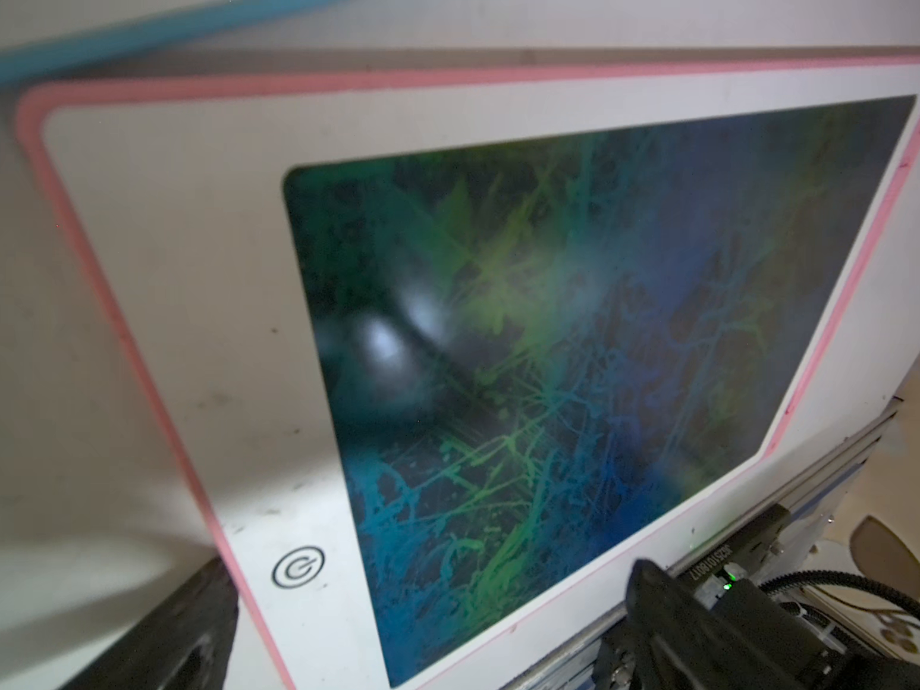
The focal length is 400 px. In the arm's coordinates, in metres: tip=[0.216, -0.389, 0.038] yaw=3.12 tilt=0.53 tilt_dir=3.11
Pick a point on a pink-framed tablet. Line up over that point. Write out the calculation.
Pink-framed tablet: at (478, 306)
Going straight down, the gripper lands at: (393, 516)
Offset right in the image ≈ 0.022 m
Offset up in the image ≈ 0.055 m
Image right, in the arm's axes = (cos(yaw), sin(yaw)) = (cos(3.12), sin(3.12)) = (-1.000, 0.022)
Image up, in the arm's axes = (-sin(yaw), cos(yaw)) = (-0.022, -1.000)
Move = offset right × image right + offset up × image up = 0.022 × (-1.000, 0.022) + 0.055 × (-0.022, -1.000) = (-0.023, -0.055) m
Goal = tip + move = (0.216, -0.389) + (-0.023, -0.055) = (0.193, -0.444) m
Length of the move = √((-0.023)² + (-0.055)²) = 0.060 m
Lined up to begin with (within 0.02 m)? 0.060 ≥ 0.02, so no
